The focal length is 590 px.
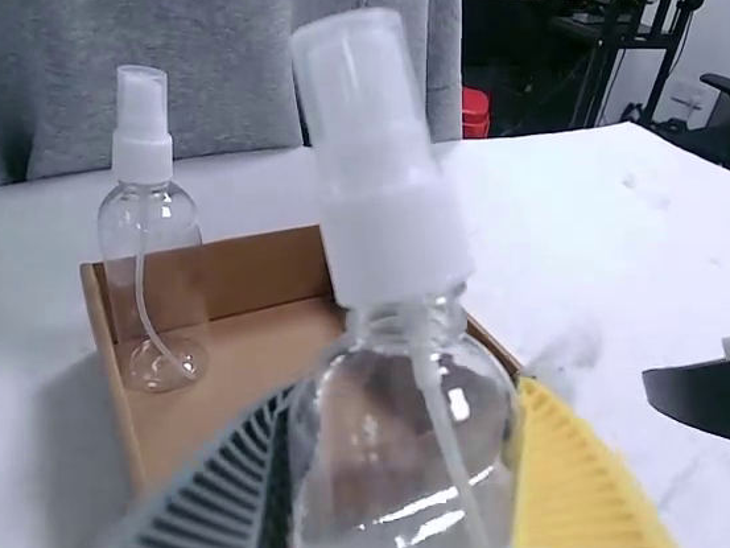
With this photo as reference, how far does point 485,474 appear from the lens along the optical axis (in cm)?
12.4

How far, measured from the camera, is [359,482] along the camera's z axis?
12.6 centimetres

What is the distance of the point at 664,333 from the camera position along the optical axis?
0.37 meters

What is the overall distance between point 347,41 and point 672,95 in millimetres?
2030

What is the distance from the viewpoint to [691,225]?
493 millimetres

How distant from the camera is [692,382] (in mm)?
177

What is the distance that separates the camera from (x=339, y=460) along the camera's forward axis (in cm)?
12.7

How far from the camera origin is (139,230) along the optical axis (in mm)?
243

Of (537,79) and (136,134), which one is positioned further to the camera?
(537,79)

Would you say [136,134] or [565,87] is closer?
[136,134]

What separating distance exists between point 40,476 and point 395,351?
198 millimetres

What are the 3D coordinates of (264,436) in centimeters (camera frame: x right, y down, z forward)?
(-2.2, 3.6, 13.2)

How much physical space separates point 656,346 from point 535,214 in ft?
0.53

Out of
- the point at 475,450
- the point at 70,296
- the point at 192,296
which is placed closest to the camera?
the point at 475,450

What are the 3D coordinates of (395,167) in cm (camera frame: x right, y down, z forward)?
(0.6, -2.0, 11.3)

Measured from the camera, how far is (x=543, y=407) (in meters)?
0.14

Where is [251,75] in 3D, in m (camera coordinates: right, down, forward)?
(-0.085, -0.148, 0.450)

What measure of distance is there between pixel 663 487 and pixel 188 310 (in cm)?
23.3

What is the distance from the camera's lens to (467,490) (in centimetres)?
12.3

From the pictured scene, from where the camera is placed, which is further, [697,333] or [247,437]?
[697,333]

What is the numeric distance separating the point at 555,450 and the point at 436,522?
0.094 feet

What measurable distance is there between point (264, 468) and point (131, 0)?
357 mm

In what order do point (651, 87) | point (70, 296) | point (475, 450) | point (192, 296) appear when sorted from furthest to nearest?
1. point (651, 87)
2. point (70, 296)
3. point (192, 296)
4. point (475, 450)
